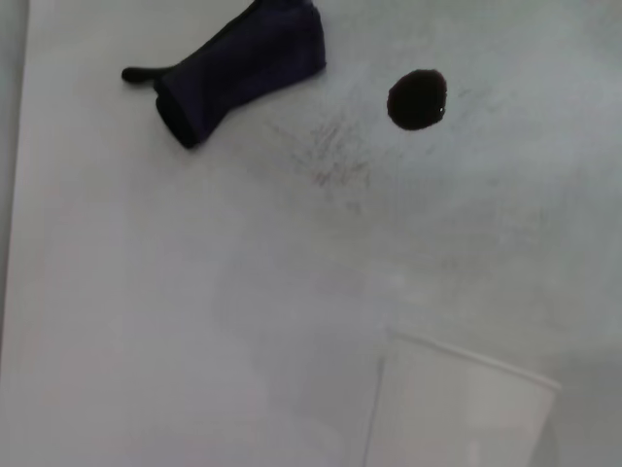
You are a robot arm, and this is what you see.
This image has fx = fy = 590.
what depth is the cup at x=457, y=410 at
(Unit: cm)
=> Depth: 26.9 cm.
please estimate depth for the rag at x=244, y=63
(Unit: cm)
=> Estimated at 38.3 cm.
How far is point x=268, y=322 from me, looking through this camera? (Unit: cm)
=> It's 32.4 cm away.
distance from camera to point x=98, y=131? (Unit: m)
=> I'd say 0.442 m.
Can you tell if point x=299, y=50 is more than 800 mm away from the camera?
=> Nope.
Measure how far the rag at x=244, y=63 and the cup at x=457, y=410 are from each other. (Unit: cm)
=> It comes to 24.6 cm.
